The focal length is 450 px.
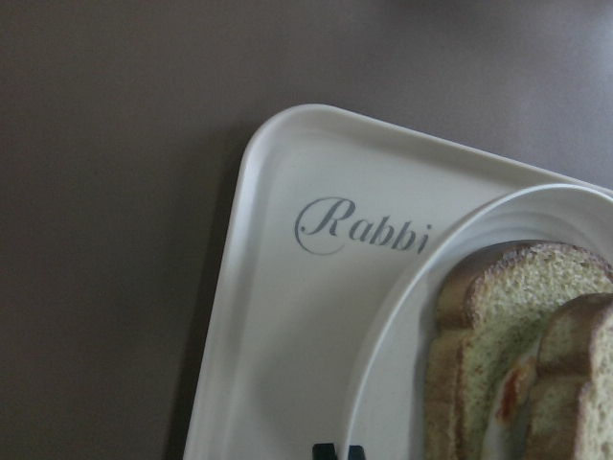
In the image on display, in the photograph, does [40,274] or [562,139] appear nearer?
[40,274]

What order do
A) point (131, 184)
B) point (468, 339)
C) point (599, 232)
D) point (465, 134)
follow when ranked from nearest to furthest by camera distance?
point (468, 339) < point (131, 184) < point (599, 232) < point (465, 134)

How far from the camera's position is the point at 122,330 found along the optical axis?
184 mm

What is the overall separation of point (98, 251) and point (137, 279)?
0.063 ft

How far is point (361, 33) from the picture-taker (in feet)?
0.728

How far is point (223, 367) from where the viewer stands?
0.631 ft

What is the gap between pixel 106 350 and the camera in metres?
0.182

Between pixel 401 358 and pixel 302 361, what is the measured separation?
4.9 cm

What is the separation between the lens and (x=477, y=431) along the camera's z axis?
0.162 meters

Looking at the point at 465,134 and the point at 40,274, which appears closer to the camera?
the point at 40,274

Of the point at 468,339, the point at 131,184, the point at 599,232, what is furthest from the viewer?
the point at 599,232

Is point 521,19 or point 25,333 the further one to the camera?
point 521,19

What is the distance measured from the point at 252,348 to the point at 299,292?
3.2 cm

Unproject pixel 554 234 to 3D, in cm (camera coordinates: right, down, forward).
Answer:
(11.4, 0.1, 20.6)

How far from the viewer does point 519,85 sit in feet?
0.818

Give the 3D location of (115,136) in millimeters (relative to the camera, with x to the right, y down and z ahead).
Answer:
(-80, -40, 187)

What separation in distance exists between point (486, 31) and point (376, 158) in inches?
4.00

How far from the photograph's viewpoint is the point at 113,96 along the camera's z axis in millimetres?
187

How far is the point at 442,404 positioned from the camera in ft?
0.551

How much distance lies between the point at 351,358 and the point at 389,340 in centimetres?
4.1

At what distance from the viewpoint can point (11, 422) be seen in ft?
0.561

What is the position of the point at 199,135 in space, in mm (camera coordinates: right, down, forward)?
(-47, -43, 197)
